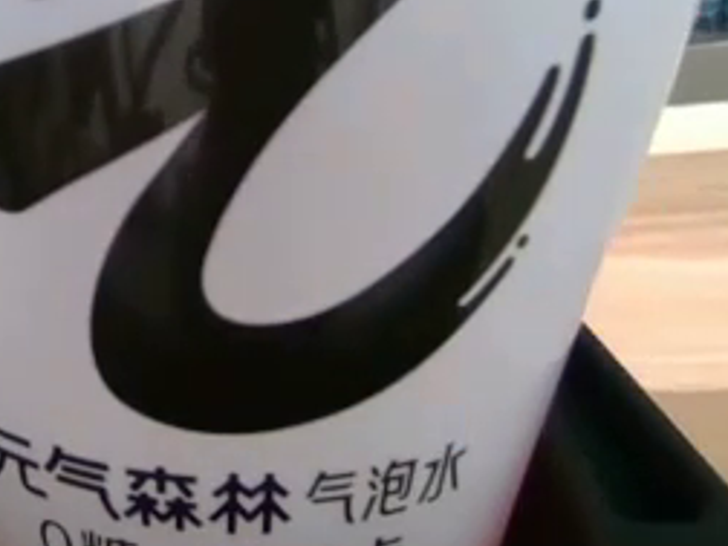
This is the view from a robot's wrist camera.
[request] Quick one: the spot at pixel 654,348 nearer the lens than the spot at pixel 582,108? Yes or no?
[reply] no
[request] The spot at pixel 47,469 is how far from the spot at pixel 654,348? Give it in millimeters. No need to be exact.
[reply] 481 millimetres
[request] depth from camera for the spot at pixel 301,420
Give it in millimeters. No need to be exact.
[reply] 71 millimetres
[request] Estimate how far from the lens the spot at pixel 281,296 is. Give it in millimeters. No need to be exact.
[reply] 65 millimetres
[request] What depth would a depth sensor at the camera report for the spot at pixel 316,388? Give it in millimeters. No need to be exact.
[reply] 70 millimetres
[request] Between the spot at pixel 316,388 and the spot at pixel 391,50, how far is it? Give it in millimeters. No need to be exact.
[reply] 25 millimetres
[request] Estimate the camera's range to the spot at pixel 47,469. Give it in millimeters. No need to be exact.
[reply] 74 millimetres
